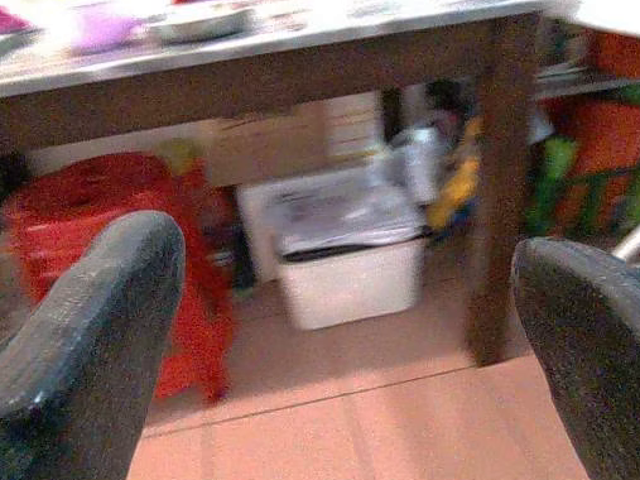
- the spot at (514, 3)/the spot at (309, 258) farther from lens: The spot at (309, 258).
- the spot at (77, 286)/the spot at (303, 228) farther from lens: The spot at (303, 228).
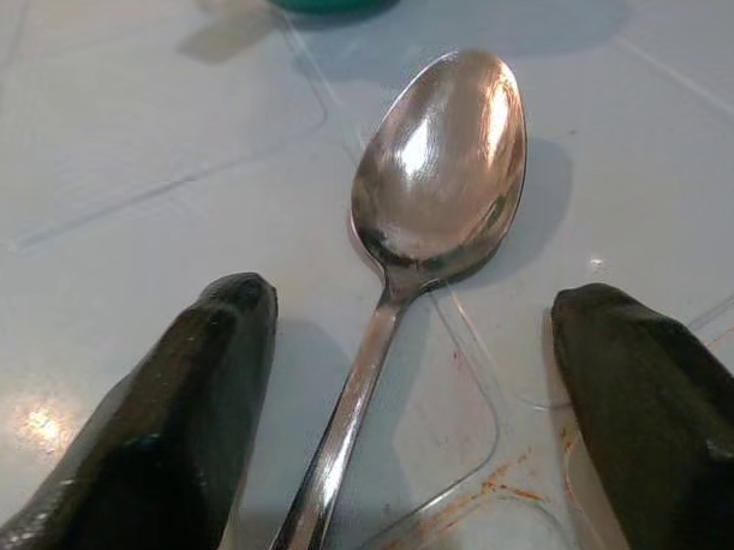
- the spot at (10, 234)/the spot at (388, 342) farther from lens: The spot at (10, 234).
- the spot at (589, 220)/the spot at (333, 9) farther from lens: The spot at (333, 9).
